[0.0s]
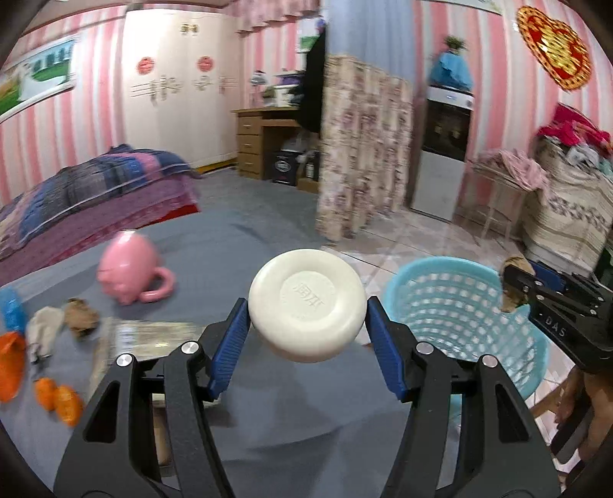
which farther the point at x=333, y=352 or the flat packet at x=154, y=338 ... the flat packet at x=154, y=338
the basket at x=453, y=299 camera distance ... 336 mm
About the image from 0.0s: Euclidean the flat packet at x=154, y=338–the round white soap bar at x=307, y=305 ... 173 mm
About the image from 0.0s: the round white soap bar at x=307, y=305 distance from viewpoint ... 107 mm
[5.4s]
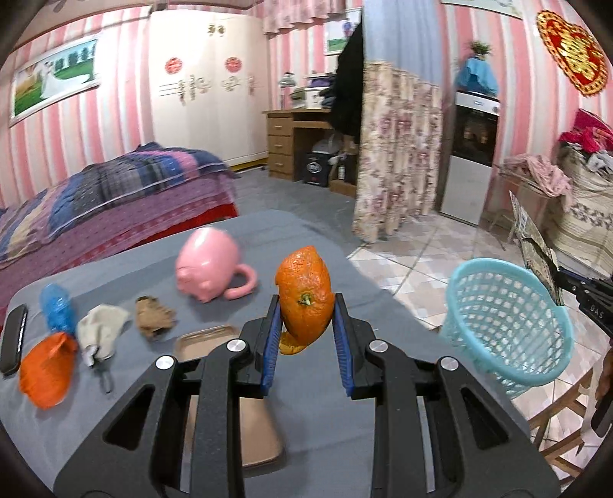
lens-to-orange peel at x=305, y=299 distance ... 101 mm
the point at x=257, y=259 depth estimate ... 342 mm
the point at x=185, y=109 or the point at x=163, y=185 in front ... the point at x=163, y=185
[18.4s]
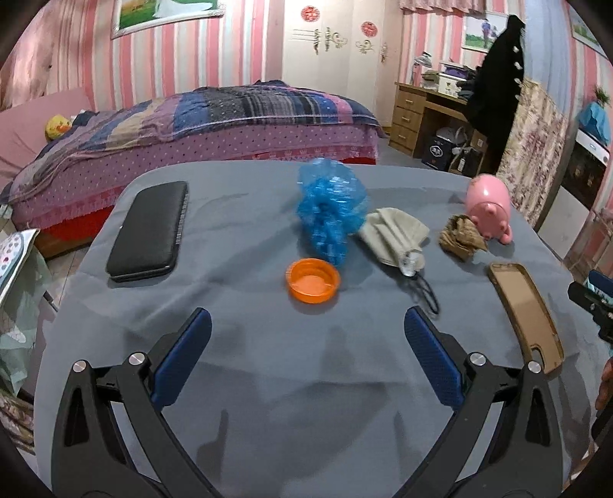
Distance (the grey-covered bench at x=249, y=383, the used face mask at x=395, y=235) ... 175 mm
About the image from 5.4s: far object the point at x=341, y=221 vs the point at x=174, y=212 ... the point at x=341, y=221
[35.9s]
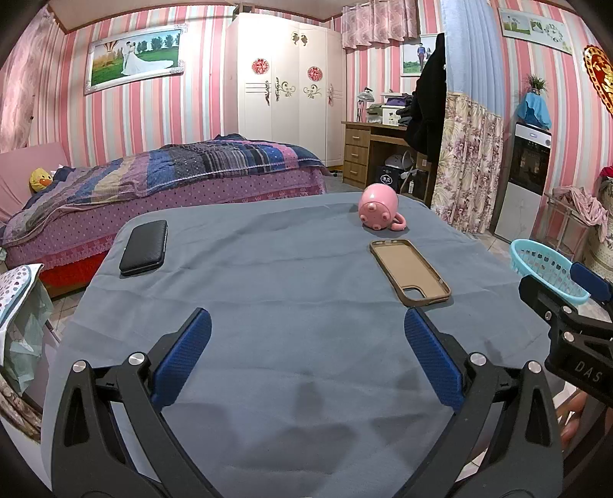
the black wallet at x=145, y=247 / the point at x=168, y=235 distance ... 65 mm
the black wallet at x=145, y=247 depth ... 332 mm
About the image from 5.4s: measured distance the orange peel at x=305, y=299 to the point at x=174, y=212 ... 1149 mm
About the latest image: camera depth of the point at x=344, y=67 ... 2624 mm
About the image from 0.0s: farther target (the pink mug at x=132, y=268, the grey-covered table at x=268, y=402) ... the pink mug
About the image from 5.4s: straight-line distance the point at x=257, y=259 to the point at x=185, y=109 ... 2469 mm
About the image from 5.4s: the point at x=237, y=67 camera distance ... 2153 mm
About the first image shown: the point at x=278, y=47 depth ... 2010 mm
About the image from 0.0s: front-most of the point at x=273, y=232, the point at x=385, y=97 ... the point at x=385, y=97
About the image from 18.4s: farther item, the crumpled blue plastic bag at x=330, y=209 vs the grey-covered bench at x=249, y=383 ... the crumpled blue plastic bag
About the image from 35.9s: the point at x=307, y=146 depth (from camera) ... 2859 mm
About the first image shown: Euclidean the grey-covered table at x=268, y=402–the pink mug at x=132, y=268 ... 208 mm
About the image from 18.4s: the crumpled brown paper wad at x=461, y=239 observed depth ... 218 mm
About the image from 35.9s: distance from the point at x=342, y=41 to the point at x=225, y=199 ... 3003 mm
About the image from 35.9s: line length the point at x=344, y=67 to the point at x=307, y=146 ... 1360 mm
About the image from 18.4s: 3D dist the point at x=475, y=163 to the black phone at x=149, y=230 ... 2147 mm
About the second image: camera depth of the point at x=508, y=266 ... 308 mm
